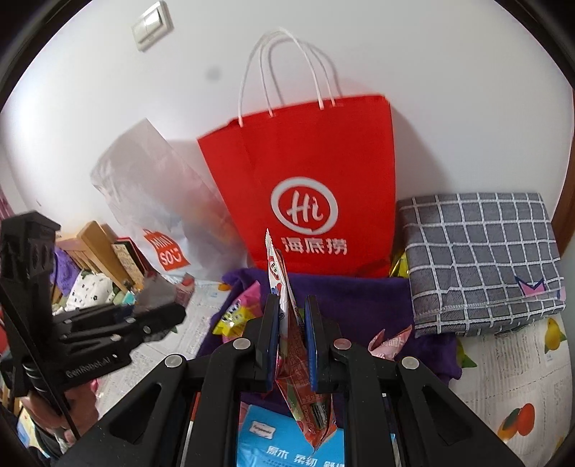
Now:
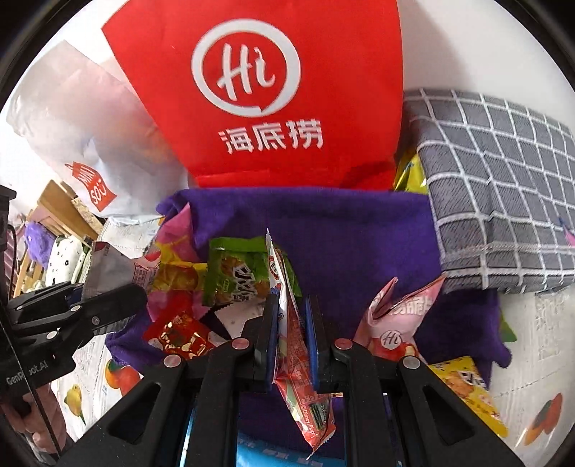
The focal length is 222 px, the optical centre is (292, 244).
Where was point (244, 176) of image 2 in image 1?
[293, 266]
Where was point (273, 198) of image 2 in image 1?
[312, 282]
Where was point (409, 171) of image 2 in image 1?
[400, 263]
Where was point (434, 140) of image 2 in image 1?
[416, 242]
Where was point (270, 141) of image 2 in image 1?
[314, 248]
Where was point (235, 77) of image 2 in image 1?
[299, 211]
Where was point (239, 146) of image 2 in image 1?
[294, 248]
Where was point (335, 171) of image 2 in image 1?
[353, 266]
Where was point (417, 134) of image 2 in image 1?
[406, 237]
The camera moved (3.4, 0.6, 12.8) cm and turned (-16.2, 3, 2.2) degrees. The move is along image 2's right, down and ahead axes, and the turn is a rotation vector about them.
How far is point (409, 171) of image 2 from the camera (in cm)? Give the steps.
Match in image 1: (400, 263)
Lens distortion: too large to triangulate
Depth by eye ≈ 19.1 cm
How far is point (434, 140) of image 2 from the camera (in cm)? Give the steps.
Match in image 1: (416, 242)
Lens distortion: too large to triangulate
Depth by eye ≈ 16.1 cm
